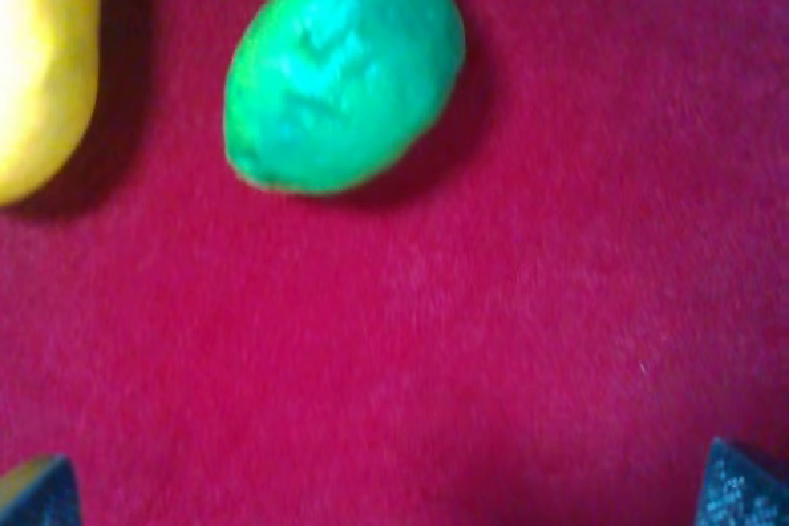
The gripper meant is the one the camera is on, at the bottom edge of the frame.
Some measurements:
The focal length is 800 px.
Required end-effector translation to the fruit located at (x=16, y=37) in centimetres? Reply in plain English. 10.2 cm left, 5.6 cm up and 14.3 cm forward from the fingertips.
